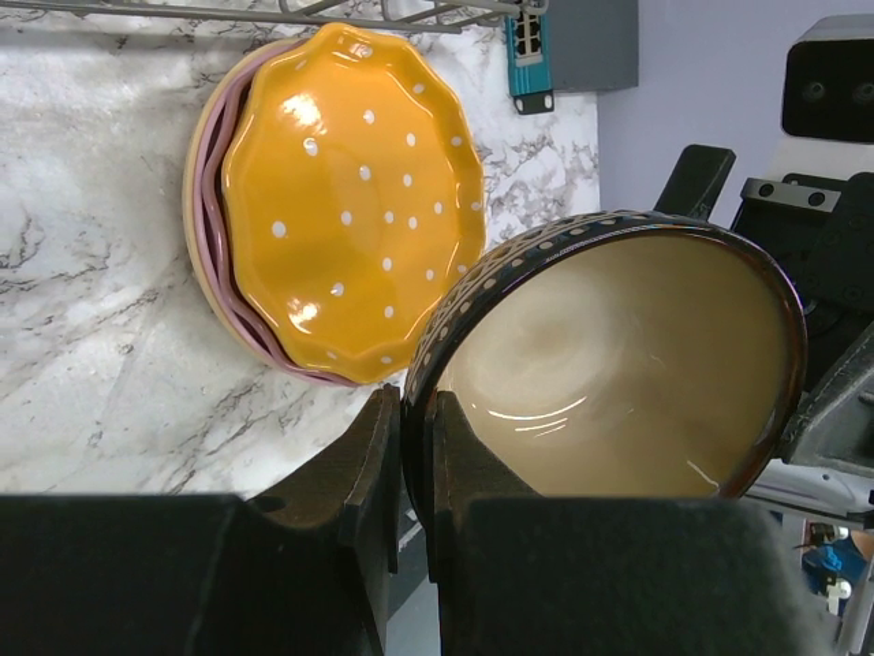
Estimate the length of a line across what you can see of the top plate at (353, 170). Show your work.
Physical size ≈ 19.2 cm
Edges: (295, 361), (411, 47)
Size in the image = √((411 - 295)² + (361 - 47)²) = 335 px
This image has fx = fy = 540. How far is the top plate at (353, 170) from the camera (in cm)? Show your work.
Distance = focal length × physical size / size in the image = 540 × 19.2 / 335 = 30.9 cm
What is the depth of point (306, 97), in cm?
27.3
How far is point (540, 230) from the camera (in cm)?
13.0
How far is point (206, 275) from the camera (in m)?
0.254
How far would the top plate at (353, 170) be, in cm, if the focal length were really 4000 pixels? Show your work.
Distance = focal length × physical size / size in the image = 4000 × 19.2 / 335 = 229.3 cm
